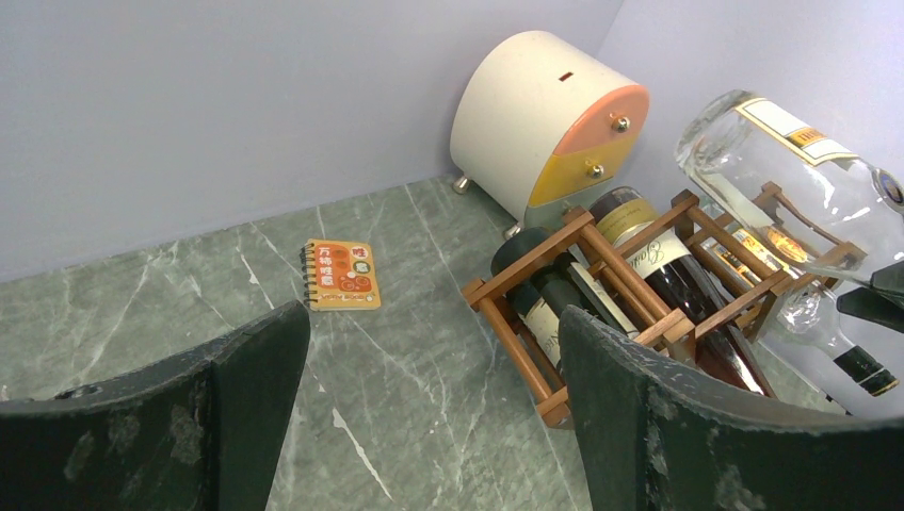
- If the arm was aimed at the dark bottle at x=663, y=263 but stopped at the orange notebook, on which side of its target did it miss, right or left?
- Left
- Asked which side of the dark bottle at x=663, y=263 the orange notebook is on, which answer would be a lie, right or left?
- Right
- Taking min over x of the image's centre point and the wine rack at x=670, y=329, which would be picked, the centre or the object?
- The centre
